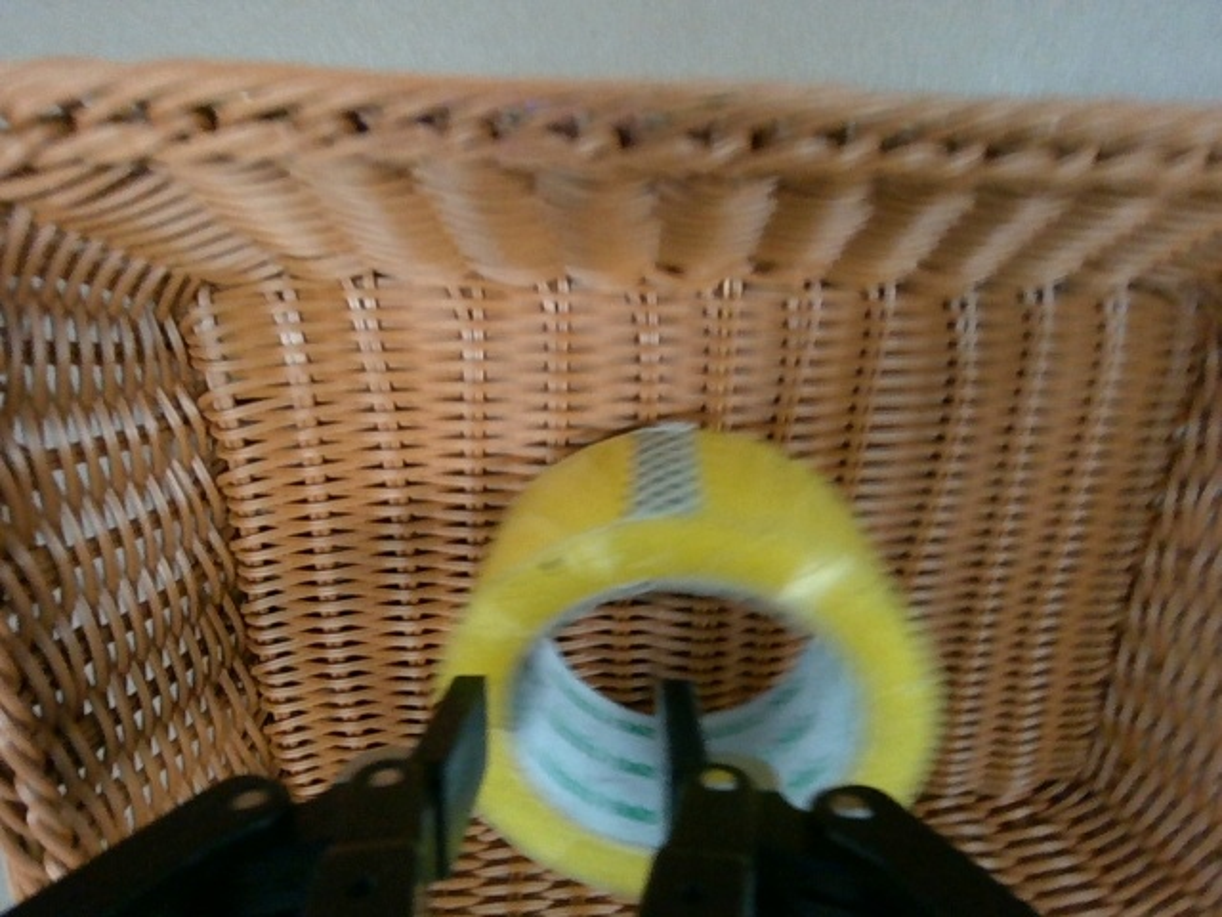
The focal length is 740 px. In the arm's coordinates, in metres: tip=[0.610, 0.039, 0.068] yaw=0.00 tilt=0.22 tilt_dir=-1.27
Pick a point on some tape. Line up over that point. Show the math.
Tape: pixel (673, 507)
Where the gripper would land: (568, 616)
Offset right in the image ≈ 0.022 m
Offset up in the image ≈ 0.057 m
Image right, in the arm's axes = (cos(yaw), sin(yaw)) = (cos(0.00), sin(0.00)) = (1.000, 0.000)
Image up, in the arm's axes = (-sin(yaw), cos(yaw)) = (0.000, 1.000)
Move = offset right * image right + offset up * image up = 0.022 * (1.000, 0.000) + 0.057 * (0.000, 1.000) = (0.022, 0.057) m
Goal = tip + move = (0.610, 0.039) + (0.022, 0.057) = (0.632, 0.096) m
Length of the move = sqrt(0.022^2 + 0.057^2) = 0.061 m
Lined up before the move (within 0.02 m)? 0.061 >= 0.02, so no
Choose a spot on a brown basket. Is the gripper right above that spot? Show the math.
Brown basket: pixel (319, 306)
Where the gripper would land: (568, 616)
Offset right in the image ≈ -0.060 m
Offset up in the image ≈ 0.092 m
Image right, in the arm's axes = (cos(yaw), sin(yaw)) = (cos(0.00), sin(0.00)) = (1.000, 0.000)
Image up, in the arm's axes = (-sin(yaw), cos(yaw)) = (0.000, 1.000)
Move = offset right * image right + offset up * image up = -0.060 * (1.000, 0.000) + 0.092 * (0.000, 1.000) = (-0.060, 0.092) m
Goal = tip + move = (0.610, 0.039) + (-0.060, 0.092) = (0.550, 0.131) m
Length of the move = sqrt((-0.060)^2 + 0.092^2) = 0.110 m
Lined up (within 0.02 m)? 0.110 >= 0.02, so no
